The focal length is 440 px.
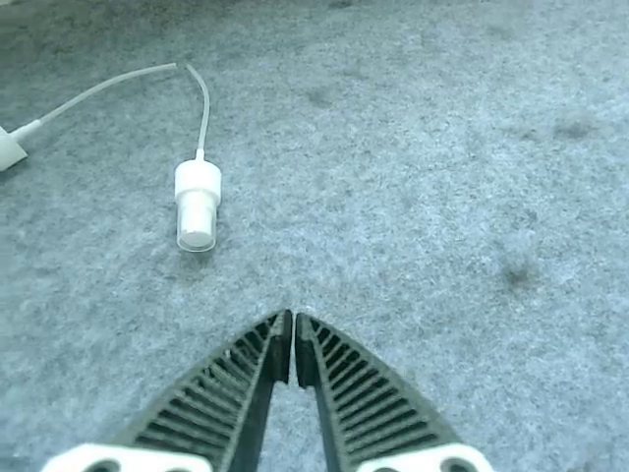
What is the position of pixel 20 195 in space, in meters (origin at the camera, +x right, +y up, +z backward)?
(-0.160, 0.022, -0.232)

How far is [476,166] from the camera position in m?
0.240

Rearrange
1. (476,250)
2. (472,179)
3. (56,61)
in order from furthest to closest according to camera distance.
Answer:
(56,61) > (472,179) > (476,250)

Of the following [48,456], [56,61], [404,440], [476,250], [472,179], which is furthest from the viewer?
[56,61]

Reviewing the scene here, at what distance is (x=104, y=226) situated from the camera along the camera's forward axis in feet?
0.720

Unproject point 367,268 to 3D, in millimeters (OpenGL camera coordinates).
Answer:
(19, -15, -203)

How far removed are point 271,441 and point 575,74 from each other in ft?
0.926

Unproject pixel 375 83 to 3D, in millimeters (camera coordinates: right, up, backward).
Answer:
(32, 98, -282)

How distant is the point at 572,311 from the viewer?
19.1cm

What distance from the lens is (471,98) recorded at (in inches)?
10.73

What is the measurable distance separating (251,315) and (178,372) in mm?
36

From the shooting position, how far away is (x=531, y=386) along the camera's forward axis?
173mm

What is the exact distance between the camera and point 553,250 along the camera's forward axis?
0.684 feet

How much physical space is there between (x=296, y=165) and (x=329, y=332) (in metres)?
0.141

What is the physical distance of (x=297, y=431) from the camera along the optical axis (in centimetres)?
16.5

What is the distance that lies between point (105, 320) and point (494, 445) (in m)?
0.164

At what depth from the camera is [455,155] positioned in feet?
0.802

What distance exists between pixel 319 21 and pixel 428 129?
0.131 m

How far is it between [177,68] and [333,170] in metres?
0.137

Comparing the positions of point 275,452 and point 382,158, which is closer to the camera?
point 275,452

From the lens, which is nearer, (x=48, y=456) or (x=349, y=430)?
(x=349, y=430)

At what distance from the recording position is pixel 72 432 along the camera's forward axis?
0.166 m

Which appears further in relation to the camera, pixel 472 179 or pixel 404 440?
pixel 472 179
